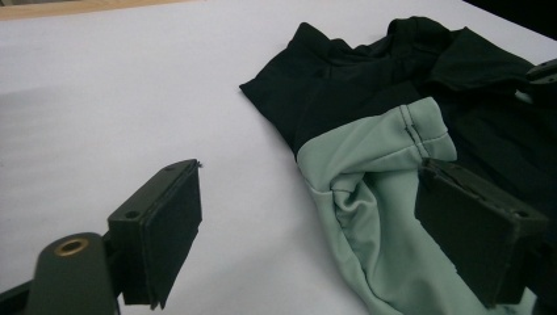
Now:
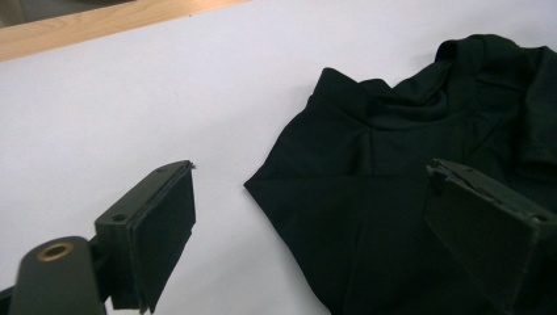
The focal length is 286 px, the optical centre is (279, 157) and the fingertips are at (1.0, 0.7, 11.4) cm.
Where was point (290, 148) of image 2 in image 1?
[274, 72]
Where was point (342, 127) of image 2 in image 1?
[310, 64]
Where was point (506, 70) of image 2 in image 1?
[434, 42]
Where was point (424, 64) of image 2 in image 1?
[377, 39]
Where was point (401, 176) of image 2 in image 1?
[346, 82]
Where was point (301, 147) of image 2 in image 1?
[281, 72]
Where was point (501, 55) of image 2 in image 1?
[428, 30]
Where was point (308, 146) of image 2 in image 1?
[286, 70]
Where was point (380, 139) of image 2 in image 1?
[336, 70]
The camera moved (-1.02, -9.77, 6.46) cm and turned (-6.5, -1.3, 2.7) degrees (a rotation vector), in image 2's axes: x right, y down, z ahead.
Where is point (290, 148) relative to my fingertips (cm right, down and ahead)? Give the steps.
Match in image 1: (274, 72)
Lens distortion: small
Corrected for the turn = (274, 72) rotated by (6.5, 1.3, -2.7) degrees = (275, 36)
Shift in y = 36 - 148 = -112 px
Pixels from centre = 36 - 157 = -121 px
Depth = (focal length × move down - pixels from centre × move ahead) / shift = (286 × (-9.77) - (-121) × 6.46) / (-112) = (-2794.22 - (-781.66)) / (-112) = -2012.56 / (-112) = 18.0 cm
Right of the camera = (x - centre x) × depth / focal length = (290 - 279) × 18.0 / 286 = 0.7 cm
Down from the camera = (y - centre y) × depth / focal length = (148 - 157) × 18.0 / 286 = -0.6 cm
Offset = (right, down, depth) - fingertips = (0.7, -0.6, 18.0) - (1.0, 0.7, 11.4) = (-0.3, -1.3, 6.6) cm
If I closed now, would that point be between the fingertips? no
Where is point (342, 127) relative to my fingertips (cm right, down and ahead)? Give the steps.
Match in image 1: (310, 64)
Lens distortion: small
Corrected for the turn = (310, 64) rotated by (6.5, 1.3, -2.7) degrees = (313, 25)
Shift in y = 25 - 127 = -102 px
Pixels from centre = 25 - 157 = -132 px
Depth = (focal length × move down - pixels from centre × move ahead) / shift = (286 × (-9.77) - (-132) × 6.46) / (-102) = (-2794.22 - (-852.72)) / (-102) = -1941.5 / (-102) = 19.0 cm
Right of the camera = (x - centre x) × depth / focal length = (342 - 279) × 19.0 / 286 = 4.2 cm
Down from the camera = (y - centre y) × depth / focal length = (127 - 157) × 19.0 / 286 = -2.0 cm
Offset = (right, down, depth) - fingertips = (4.2, -2.0, 19.0) - (1.0, 0.7, 11.4) = (3.2, -2.7, 7.6) cm
If I closed now, would that point be between the fingertips? no
